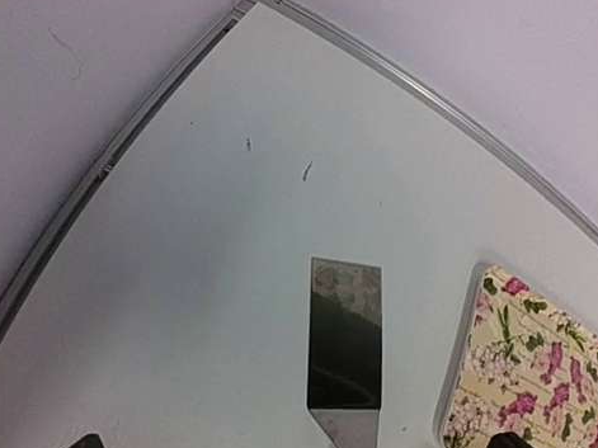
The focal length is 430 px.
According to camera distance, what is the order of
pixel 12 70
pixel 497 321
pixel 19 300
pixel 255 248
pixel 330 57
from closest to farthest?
1. pixel 12 70
2. pixel 19 300
3. pixel 255 248
4. pixel 497 321
5. pixel 330 57

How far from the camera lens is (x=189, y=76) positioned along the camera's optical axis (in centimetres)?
41.4

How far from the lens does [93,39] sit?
0.792 feet

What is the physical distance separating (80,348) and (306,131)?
11.63 inches

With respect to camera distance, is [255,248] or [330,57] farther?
[330,57]

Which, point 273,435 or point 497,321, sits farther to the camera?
point 497,321

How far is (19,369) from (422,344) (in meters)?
0.355

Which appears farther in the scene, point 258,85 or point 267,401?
point 258,85

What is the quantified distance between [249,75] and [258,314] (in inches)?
9.80

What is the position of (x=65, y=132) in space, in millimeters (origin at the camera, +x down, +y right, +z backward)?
(-67, -167, -275)

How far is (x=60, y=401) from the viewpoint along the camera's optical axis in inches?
10.68

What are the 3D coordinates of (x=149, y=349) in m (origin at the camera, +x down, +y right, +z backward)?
(0.096, -0.116, -0.311)

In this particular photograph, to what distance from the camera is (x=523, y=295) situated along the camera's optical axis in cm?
45.8

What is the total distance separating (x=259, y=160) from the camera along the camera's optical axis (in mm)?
406

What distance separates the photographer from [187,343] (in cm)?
32.3

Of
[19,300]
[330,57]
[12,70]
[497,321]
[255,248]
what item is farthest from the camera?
[330,57]

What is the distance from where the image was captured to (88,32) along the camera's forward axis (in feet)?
0.752

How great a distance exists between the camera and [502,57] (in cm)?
46.2

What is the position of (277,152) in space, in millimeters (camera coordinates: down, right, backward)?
(-69, -21, -415)

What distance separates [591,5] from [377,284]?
38.5 centimetres

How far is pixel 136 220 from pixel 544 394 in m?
0.474

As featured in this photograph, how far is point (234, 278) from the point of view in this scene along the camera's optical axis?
356 mm

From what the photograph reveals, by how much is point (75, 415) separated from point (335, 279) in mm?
249
